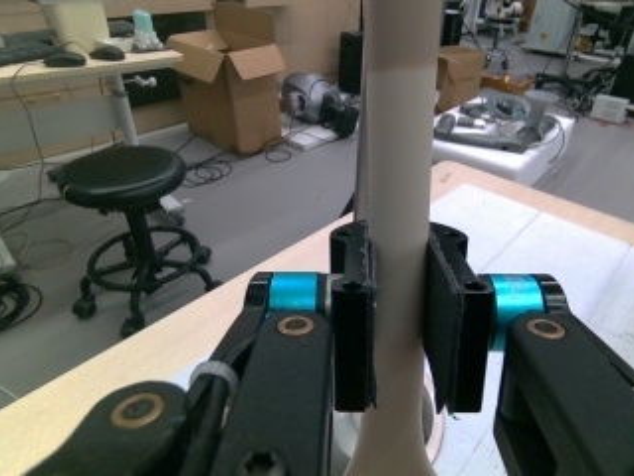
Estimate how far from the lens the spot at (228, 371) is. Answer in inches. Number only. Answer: 2.5
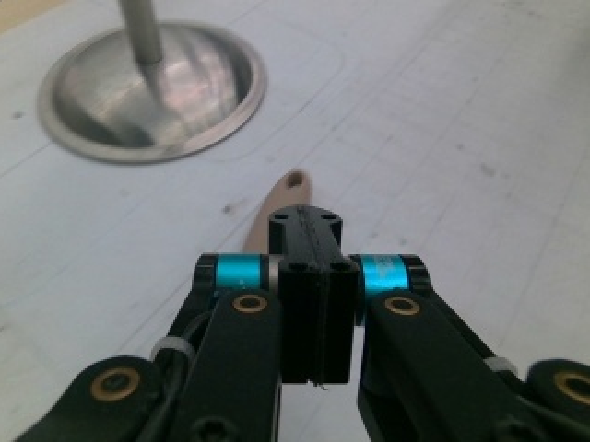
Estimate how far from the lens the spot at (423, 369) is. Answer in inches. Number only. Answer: 2.1
